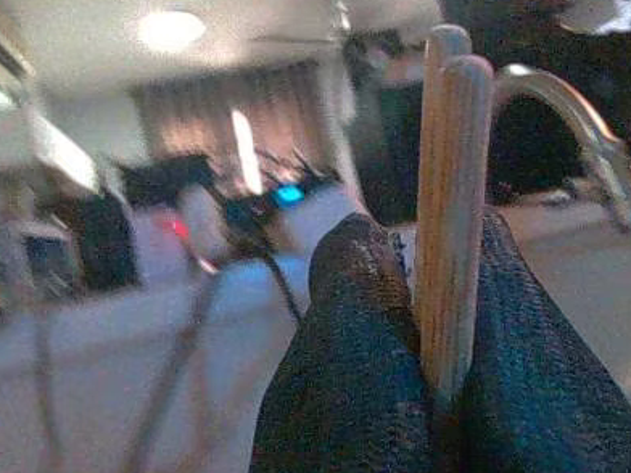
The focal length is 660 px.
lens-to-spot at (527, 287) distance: 71 millimeters.
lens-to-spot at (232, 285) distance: 516 millimeters.
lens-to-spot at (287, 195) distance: 532 millimeters.
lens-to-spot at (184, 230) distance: 547 millimeters.
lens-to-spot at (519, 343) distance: 65 millimeters.
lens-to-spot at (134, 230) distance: 569 millimeters.
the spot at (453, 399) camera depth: 67 millimeters.
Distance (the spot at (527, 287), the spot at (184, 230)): 494 millimeters.
